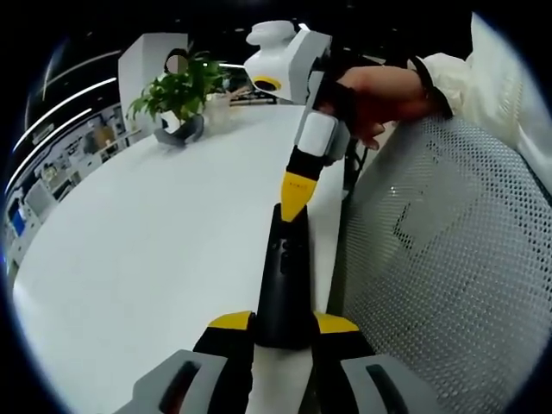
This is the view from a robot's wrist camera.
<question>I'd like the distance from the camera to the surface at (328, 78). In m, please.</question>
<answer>0.095 m</answer>
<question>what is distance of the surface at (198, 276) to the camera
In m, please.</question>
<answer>0.145 m</answer>
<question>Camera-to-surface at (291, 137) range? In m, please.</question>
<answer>0.449 m</answer>
